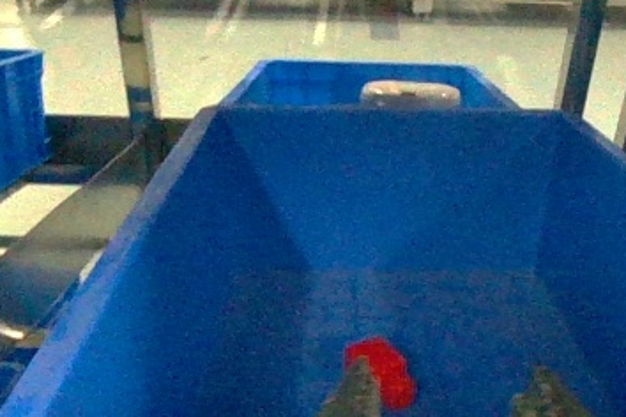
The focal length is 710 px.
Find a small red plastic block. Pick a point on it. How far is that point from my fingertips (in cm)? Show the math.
Where the fingertips would meet: pixel (445, 380), depth ≈ 10.1 cm
Small red plastic block: pixel (388, 361), depth ≈ 52.6 cm
Ahead = object depth − fingertip depth = 52.6 − 10.1 = 42.5 cm
Right of the fingertips ≈ -0.5 cm
Down from the fingertips ≈ 8.2 cm
Distance = √(ahead² + right² + down²) = √(42.5² + (-0.5)² + 8.2²) = 43.3 cm
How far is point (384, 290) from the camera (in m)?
0.685
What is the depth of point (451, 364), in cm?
58.2
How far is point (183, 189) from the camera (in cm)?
48.3
